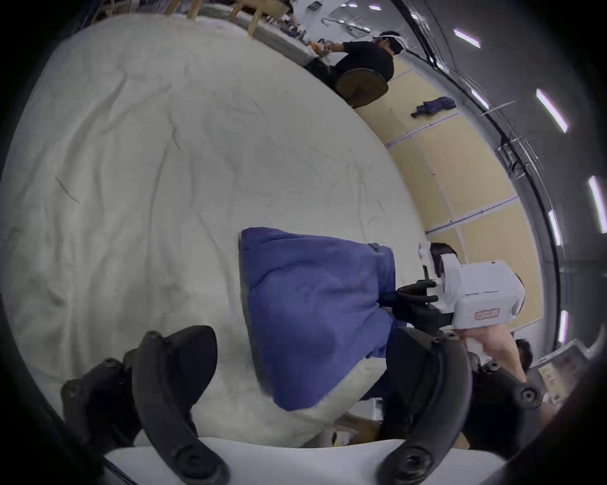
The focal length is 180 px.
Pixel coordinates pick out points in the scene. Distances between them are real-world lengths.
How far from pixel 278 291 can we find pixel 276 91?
41.3cm

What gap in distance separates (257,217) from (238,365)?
139 millimetres

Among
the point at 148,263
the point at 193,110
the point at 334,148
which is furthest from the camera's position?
the point at 334,148

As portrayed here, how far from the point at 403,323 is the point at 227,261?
0.259 metres

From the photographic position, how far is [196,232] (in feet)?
0.432

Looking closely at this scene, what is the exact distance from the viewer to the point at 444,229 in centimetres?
118.2

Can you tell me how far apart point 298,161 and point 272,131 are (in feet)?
0.209

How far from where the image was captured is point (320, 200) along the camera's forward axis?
0.873ft

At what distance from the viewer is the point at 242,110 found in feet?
0.693

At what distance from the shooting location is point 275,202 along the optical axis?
0.665 feet

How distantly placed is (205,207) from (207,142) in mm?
83

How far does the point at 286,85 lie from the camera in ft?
1.167

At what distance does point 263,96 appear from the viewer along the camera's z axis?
262 mm

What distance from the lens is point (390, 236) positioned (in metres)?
0.447

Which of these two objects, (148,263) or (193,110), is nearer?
(148,263)

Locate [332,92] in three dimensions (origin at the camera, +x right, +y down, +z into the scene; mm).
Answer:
(148, -792, 715)

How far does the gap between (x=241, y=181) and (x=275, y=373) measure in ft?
0.612

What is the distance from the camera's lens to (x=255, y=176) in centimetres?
19.3

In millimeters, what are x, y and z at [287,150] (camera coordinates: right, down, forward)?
(-25, -144, 253)

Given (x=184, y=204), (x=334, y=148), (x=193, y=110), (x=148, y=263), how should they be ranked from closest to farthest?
1. (x=148, y=263)
2. (x=184, y=204)
3. (x=193, y=110)
4. (x=334, y=148)

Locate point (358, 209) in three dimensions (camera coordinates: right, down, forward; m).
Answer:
(0.113, -0.070, 0.354)

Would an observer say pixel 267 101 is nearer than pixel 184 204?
No

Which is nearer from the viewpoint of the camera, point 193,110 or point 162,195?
point 162,195
